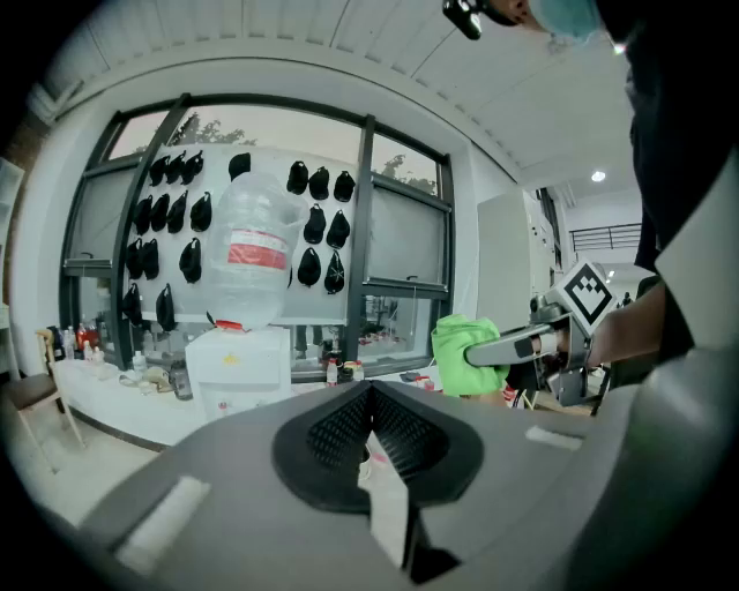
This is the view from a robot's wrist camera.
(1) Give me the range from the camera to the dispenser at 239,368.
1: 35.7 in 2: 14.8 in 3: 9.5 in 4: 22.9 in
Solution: 2: 14.8 in
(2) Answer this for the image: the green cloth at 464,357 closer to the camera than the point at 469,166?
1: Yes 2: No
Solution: 1: Yes
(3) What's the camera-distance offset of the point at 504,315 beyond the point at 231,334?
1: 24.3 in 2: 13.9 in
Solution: 1: 24.3 in
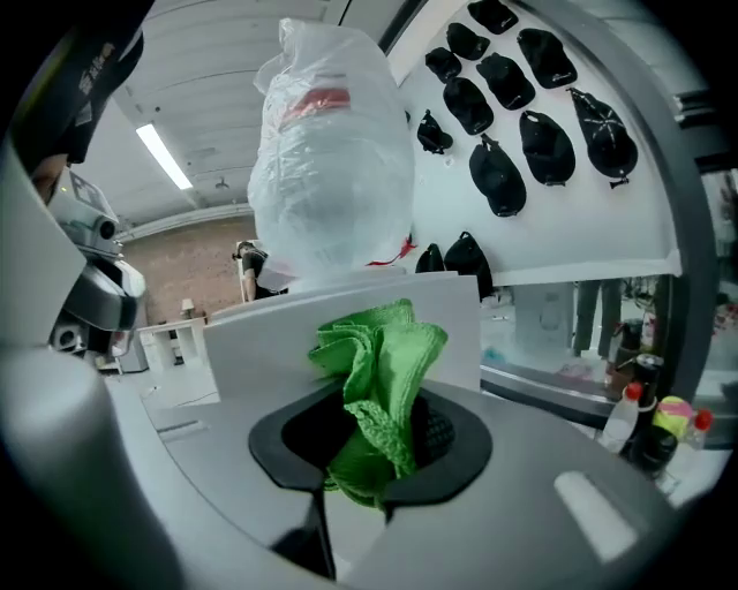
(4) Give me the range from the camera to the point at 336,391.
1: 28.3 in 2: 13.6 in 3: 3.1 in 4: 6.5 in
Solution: 3: 3.1 in
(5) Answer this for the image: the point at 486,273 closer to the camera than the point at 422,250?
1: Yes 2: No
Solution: 1: Yes
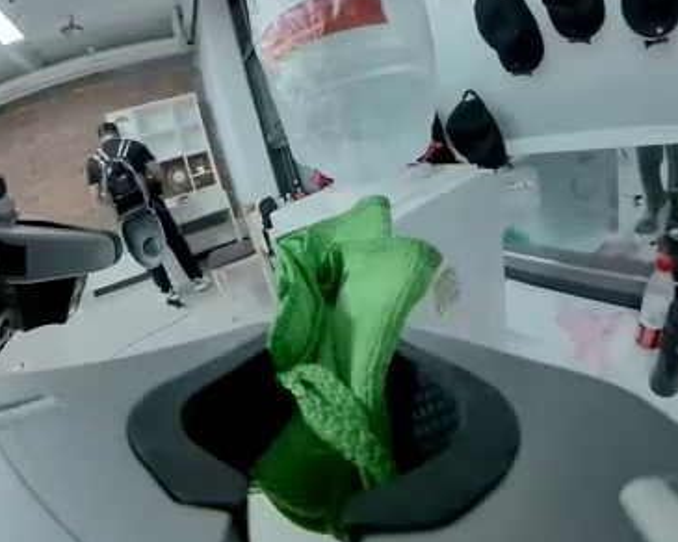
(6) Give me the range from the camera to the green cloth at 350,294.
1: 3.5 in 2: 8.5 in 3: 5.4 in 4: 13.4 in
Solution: 1: 3.5 in
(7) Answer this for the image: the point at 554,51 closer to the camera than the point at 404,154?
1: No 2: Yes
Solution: 1: No
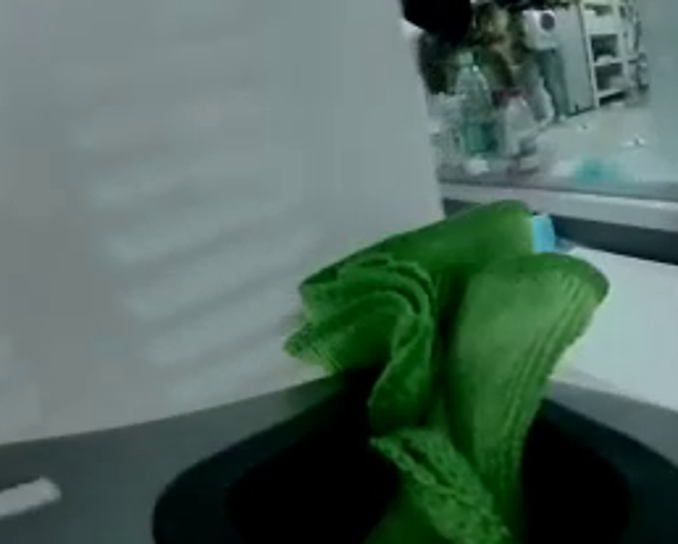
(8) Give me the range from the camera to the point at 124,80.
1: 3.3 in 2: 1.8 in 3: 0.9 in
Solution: 1: 3.3 in
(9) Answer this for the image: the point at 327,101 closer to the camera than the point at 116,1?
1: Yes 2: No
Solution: 2: No
